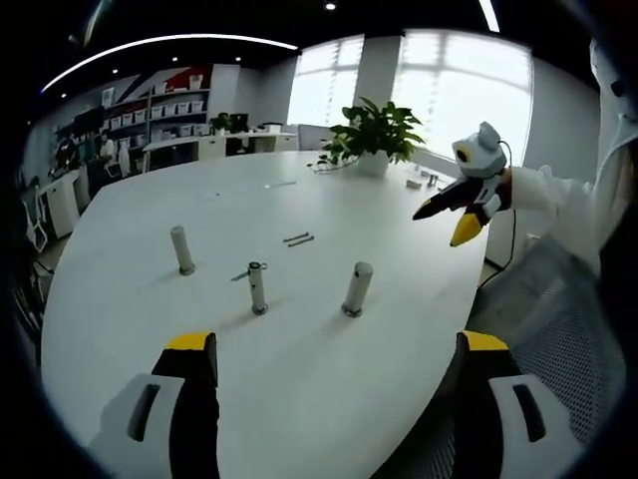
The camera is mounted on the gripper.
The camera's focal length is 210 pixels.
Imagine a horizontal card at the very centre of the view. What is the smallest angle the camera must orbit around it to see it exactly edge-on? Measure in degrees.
31 deg
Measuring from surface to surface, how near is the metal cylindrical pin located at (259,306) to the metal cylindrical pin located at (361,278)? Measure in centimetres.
8.3 cm
